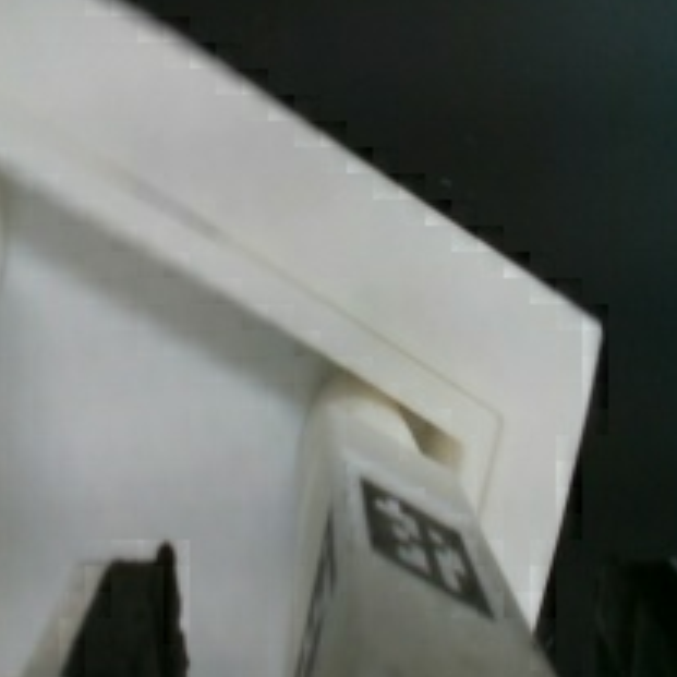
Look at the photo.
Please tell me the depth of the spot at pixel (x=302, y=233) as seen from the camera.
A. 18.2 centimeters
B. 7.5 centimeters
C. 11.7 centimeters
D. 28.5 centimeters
C. 11.7 centimeters

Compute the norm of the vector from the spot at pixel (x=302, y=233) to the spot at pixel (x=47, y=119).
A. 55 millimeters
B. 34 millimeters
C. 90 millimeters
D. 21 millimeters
A. 55 millimeters

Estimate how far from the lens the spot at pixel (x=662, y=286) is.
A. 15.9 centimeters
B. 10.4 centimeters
A. 15.9 centimeters

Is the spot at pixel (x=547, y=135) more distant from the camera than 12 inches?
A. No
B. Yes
A. No

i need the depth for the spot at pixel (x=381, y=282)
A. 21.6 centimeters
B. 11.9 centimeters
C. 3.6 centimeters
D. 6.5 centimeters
B. 11.9 centimeters

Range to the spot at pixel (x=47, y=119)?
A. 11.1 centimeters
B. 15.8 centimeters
A. 11.1 centimeters

